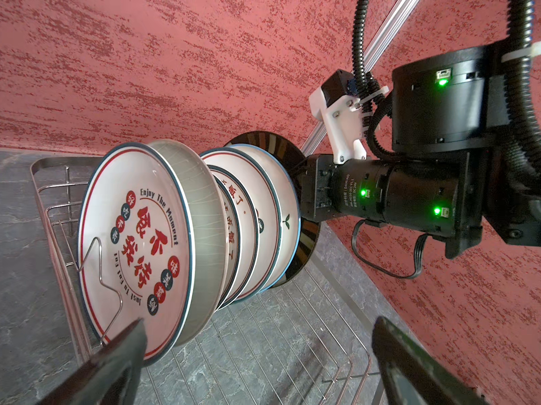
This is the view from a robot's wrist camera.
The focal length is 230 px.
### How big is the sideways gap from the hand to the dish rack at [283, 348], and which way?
41 millimetres to the right

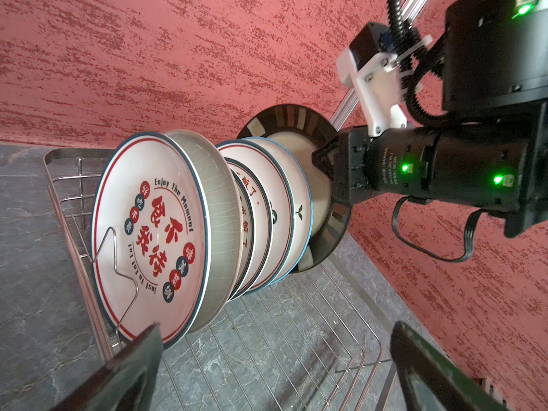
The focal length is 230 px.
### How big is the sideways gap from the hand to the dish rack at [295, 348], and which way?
33 millimetres to the right

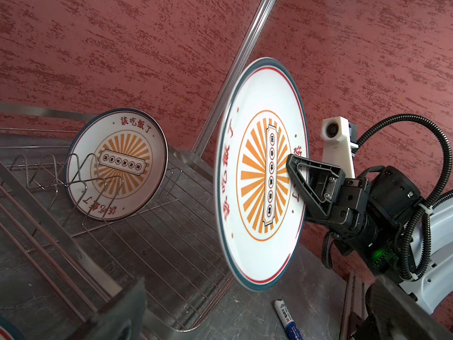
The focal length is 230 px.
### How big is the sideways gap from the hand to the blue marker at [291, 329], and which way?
59 millimetres to the right

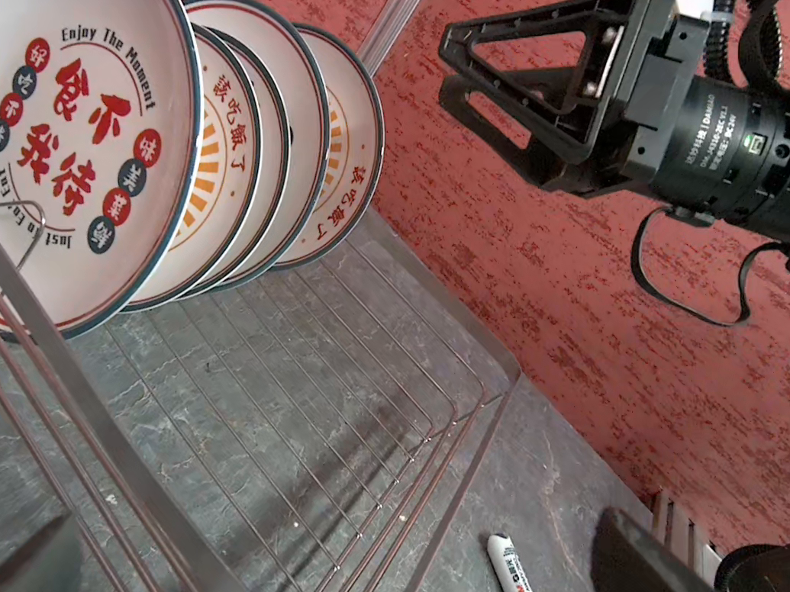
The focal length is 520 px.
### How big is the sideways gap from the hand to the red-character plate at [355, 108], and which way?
20 millimetres to the right

